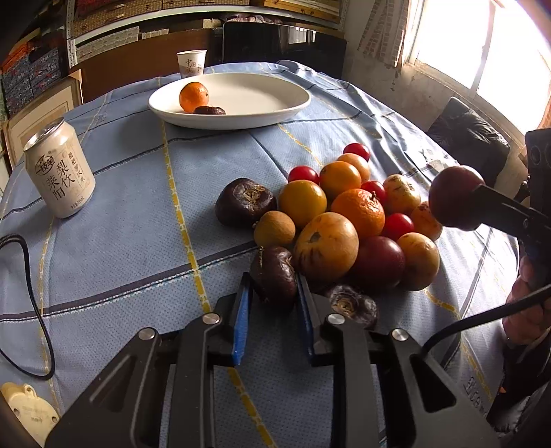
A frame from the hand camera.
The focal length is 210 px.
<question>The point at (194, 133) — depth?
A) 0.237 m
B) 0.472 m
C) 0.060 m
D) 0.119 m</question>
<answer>A)</answer>
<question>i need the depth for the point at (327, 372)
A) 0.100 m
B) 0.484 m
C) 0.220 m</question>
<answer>A)</answer>
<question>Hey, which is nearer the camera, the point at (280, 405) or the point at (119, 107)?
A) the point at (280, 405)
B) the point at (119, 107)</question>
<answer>A)</answer>
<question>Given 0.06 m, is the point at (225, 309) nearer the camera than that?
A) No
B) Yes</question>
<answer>A)</answer>
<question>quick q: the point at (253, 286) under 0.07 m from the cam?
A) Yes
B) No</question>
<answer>B)</answer>
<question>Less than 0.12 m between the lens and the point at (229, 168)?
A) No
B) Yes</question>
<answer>A)</answer>
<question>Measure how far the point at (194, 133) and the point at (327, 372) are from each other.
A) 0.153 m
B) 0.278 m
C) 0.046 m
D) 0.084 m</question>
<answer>B)</answer>
